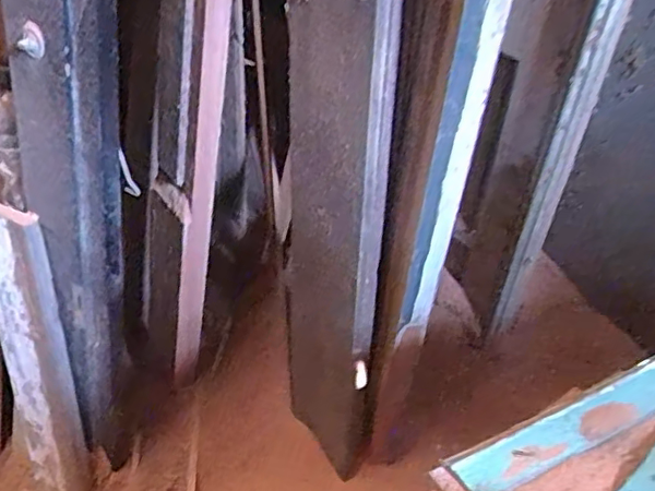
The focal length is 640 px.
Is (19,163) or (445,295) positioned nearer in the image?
(19,163)

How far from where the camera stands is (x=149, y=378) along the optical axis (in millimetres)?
1169

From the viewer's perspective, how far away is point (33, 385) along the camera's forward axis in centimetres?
101.0

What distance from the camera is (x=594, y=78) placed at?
2.475ft

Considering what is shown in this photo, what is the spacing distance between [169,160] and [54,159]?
194mm

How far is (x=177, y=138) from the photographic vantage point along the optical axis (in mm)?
908

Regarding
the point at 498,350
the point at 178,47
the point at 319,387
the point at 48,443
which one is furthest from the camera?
the point at 498,350

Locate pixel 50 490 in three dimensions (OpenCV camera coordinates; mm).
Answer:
(-512, 453, 1157)

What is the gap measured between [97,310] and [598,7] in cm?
72.8

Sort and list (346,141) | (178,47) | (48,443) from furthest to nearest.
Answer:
(48,443) > (178,47) > (346,141)

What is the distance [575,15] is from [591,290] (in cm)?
55.0

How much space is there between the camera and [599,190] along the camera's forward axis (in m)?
1.04

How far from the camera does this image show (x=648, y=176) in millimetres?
982

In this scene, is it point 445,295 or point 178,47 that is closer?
point 178,47

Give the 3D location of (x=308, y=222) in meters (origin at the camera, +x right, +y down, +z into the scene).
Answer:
(-0.025, -0.030, 0.823)

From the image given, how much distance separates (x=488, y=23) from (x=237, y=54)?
807mm

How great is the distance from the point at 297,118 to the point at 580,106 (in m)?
0.34

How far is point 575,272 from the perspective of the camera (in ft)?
3.78

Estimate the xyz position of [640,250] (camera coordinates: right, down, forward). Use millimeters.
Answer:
(510, 9, 1067)

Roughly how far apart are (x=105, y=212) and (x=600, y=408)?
1.950 feet

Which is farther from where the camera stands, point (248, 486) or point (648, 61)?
point (248, 486)

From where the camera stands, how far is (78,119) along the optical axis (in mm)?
729

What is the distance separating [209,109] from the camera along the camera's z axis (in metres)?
1.01
